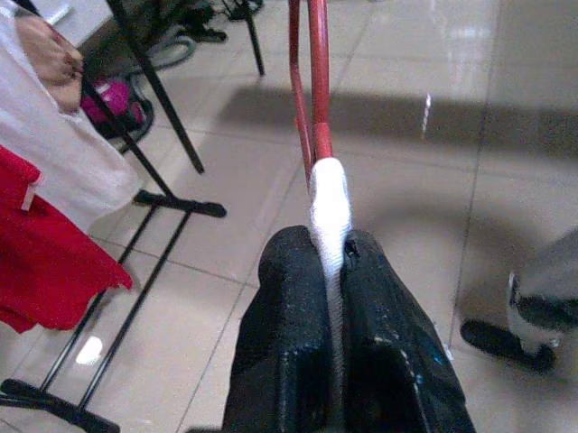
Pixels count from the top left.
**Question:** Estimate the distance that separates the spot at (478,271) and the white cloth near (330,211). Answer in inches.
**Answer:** roughly 39.3 in

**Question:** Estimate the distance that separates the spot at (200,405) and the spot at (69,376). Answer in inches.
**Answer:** roughly 15.4 in

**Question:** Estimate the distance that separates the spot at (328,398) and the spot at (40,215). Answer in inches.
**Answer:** roughly 32.3 in

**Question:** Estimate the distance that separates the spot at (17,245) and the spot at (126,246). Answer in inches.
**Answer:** roughly 17.8 in

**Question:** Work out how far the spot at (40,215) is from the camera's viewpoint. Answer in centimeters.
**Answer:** roughly 71.0 cm

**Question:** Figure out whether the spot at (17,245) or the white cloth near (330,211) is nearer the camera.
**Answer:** the white cloth near (330,211)

